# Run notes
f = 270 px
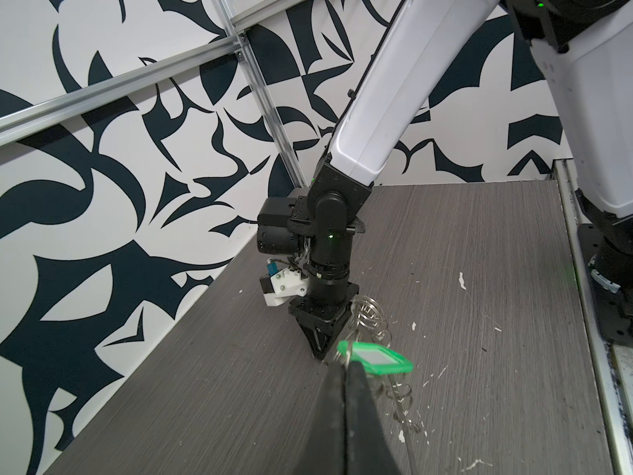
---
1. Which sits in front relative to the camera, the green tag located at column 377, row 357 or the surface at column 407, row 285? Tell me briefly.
the green tag located at column 377, row 357
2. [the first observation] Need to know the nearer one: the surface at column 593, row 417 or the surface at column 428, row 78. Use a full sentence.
It looks like the surface at column 428, row 78 is nearer.
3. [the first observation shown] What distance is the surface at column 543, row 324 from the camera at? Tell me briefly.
Maybe 333 mm.
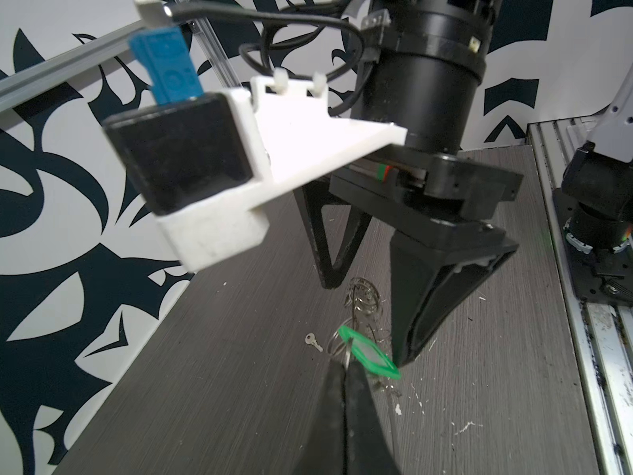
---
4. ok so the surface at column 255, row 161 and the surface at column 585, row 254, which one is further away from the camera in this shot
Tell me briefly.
It's the surface at column 585, row 254.
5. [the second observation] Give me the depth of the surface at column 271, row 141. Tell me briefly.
That's 95 mm.
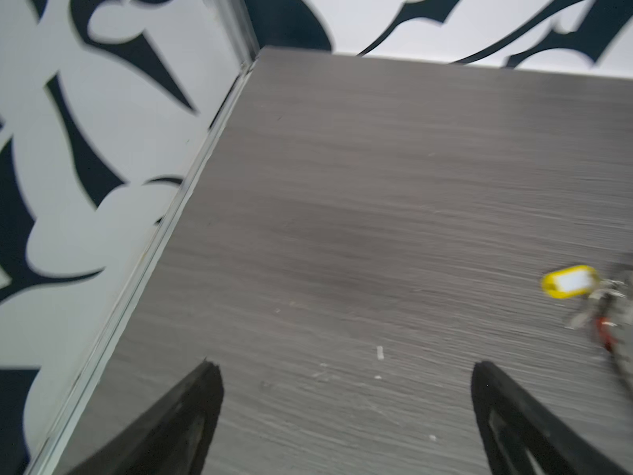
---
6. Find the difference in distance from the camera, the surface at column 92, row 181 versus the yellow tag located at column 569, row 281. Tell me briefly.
by 77 mm
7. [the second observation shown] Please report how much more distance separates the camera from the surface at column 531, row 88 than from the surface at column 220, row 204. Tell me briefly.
I'd say 420 mm.
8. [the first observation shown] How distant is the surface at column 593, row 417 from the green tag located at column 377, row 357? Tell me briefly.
I get 321 mm.
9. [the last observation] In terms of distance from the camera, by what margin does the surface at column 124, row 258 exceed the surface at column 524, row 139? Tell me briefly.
56 mm behind.
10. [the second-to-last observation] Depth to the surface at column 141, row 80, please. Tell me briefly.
Somewhere near 595 mm.
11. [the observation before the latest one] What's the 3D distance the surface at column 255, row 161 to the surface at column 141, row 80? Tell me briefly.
approx 686 mm
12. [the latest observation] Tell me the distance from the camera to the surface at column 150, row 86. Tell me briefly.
It's roughly 337 mm from the lens.
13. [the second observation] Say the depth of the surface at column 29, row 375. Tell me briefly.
I'd say 485 mm.
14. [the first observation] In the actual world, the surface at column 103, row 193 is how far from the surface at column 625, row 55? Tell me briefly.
740 mm or so.
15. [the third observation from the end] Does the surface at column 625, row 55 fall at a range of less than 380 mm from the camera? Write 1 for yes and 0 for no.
1
